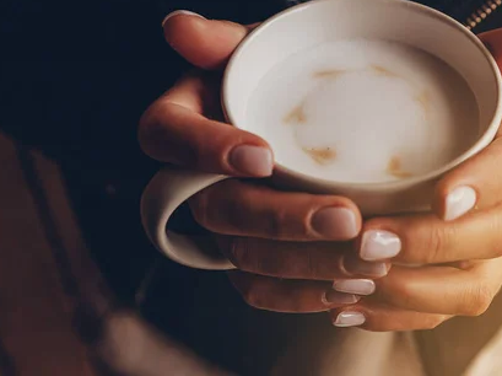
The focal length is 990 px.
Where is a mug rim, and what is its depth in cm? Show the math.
Pixel: (390, 183)
Edges: (223, 70), (501, 117)
Apparent span = √((501 − 223)² + (117 − 70)²) = 282 px
Physical span ≈ 8.9 cm
Distance = focal length × physical span / apparent span = 990 × 8.9 / 282 = 31.2 cm
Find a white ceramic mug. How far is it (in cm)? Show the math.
Pixel: (316, 35)
Edges: (141, 216), (468, 30)
Apparent span = √((468 − 141)² + (216 − 30)²) = 376 px
Physical span ≈ 13.2 cm
Distance = focal length × physical span / apparent span = 990 × 13.2 / 376 = 34.8 cm
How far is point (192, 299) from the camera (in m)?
0.44
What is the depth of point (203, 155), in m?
0.31
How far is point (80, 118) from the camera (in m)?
0.45
